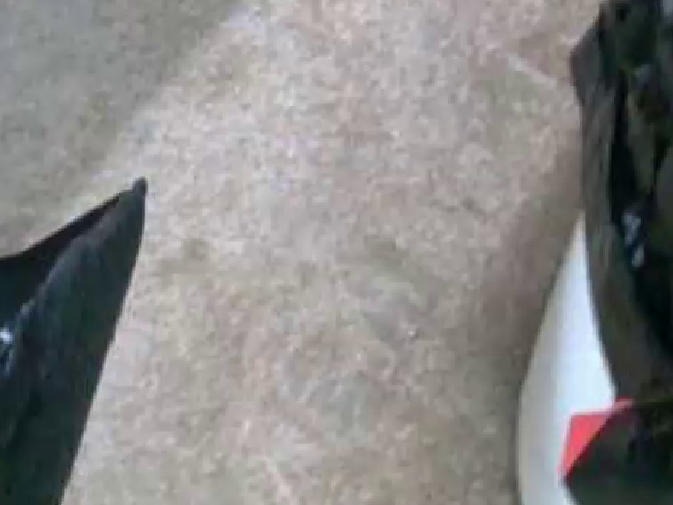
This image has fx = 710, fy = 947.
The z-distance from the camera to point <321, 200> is 17.3 inches.
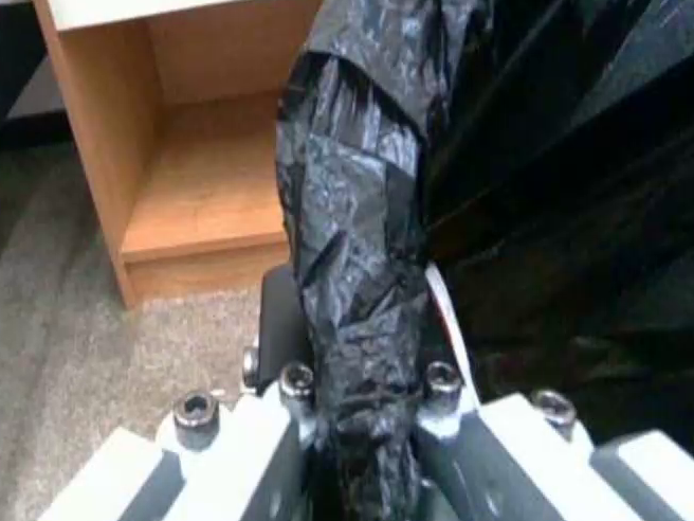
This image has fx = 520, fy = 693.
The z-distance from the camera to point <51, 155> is 34.8 inches.
